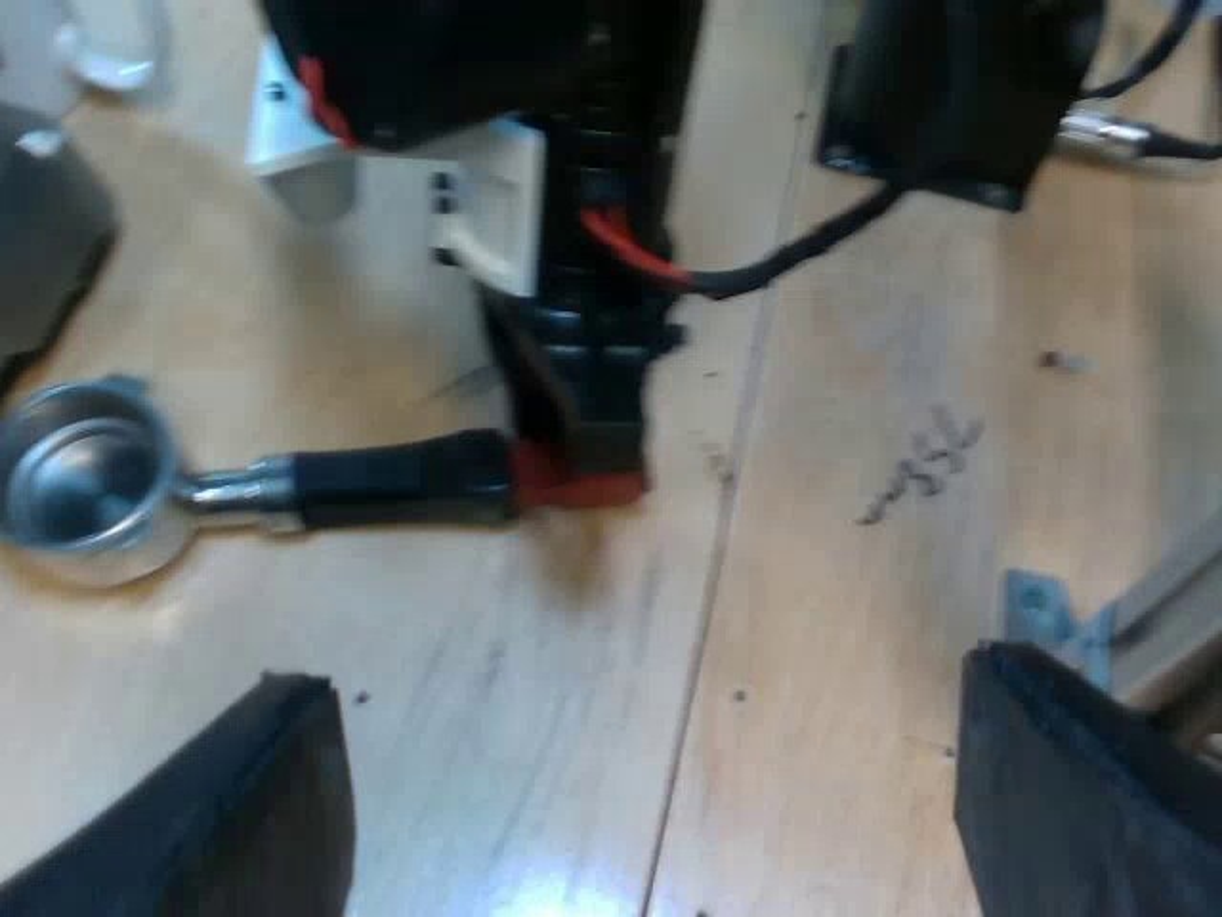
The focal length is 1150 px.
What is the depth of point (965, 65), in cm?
44.3
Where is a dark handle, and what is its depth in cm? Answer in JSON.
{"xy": [451, 478], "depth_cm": 37.9}
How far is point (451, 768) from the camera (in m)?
0.356
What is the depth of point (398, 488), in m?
0.376
